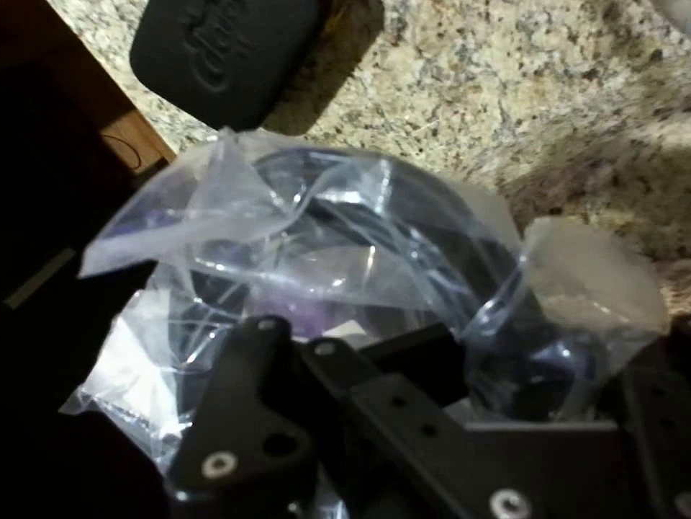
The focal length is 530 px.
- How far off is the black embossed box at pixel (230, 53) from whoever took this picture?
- 39.4 centimeters
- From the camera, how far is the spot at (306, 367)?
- 11.2 centimeters
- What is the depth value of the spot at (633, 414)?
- 8.6 centimeters
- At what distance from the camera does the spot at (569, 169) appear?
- 29.1 centimeters
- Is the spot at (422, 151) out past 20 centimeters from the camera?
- Yes
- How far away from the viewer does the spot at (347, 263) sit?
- 14.9 centimeters
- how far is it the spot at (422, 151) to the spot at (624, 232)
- 18.2 centimeters
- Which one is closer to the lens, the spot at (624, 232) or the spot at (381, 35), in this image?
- The spot at (624, 232)
